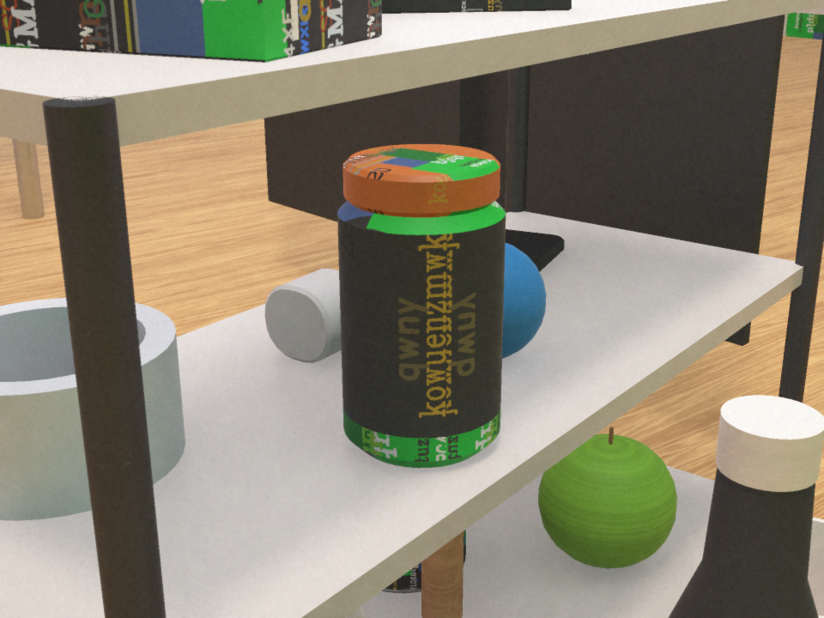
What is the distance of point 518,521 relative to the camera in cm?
68.4

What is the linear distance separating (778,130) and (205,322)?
1.290 metres

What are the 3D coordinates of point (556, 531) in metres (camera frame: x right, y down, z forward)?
(0.082, 0.127, 0.617)

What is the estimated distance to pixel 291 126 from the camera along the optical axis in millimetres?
1091

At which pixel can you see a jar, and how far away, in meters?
(421, 302), 0.384 meters

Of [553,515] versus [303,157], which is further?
[303,157]

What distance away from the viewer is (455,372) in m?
0.396

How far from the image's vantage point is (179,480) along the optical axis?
15.95 inches

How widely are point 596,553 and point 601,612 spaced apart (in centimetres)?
3.2

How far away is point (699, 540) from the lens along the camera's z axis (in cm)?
66.2

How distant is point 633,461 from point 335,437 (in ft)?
0.768

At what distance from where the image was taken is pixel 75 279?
234 mm

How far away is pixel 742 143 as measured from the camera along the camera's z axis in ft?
2.376

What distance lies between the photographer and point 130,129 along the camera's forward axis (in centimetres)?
23.9

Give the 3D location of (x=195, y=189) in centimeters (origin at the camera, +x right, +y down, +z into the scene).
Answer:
(-31.2, -17.2, 155.8)

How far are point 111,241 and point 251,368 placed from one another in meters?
0.275

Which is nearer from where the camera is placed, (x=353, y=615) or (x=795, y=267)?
(x=353, y=615)

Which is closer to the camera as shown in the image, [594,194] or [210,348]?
[210,348]
